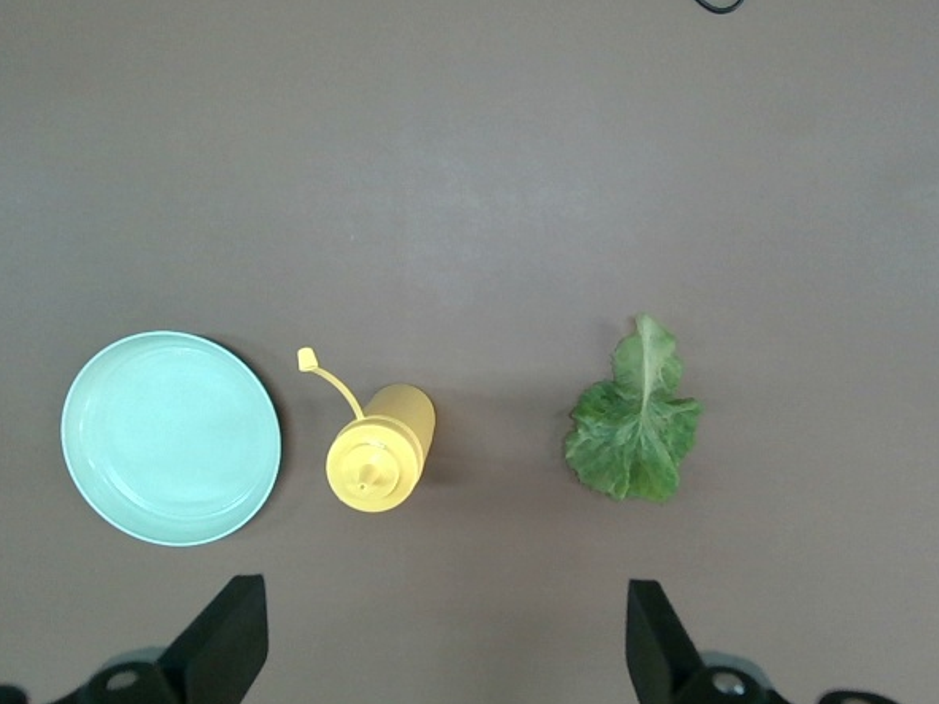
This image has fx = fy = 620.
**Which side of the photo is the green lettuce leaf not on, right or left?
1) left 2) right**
1)

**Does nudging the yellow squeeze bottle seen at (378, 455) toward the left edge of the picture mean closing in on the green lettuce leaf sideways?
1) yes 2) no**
2)

